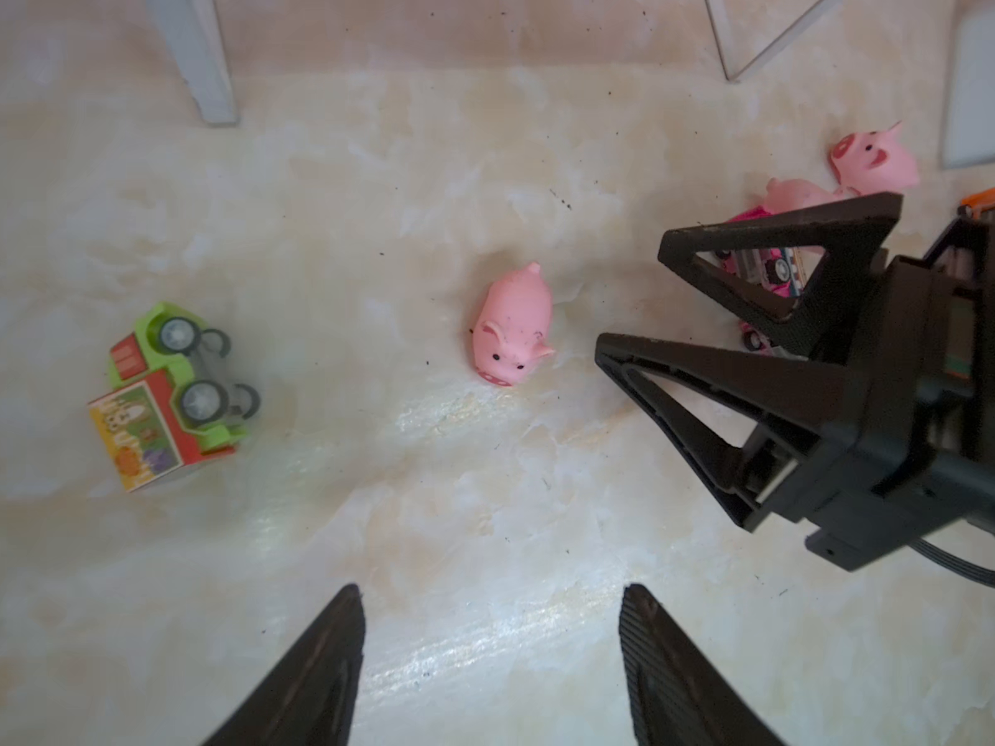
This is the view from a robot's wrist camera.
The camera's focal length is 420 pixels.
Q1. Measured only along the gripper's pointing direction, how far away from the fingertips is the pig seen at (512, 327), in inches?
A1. 3.8

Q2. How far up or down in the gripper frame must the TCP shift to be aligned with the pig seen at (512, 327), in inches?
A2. up by 0.9

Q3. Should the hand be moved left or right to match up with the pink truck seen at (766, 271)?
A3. right

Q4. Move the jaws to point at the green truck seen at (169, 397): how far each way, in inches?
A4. left by 4.1; up by 0.8

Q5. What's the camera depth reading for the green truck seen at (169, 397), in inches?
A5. 5.2

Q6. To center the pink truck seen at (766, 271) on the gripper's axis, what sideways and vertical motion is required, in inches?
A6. right by 5.6; up by 1.2

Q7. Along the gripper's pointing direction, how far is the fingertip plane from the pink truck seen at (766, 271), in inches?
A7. 6.0

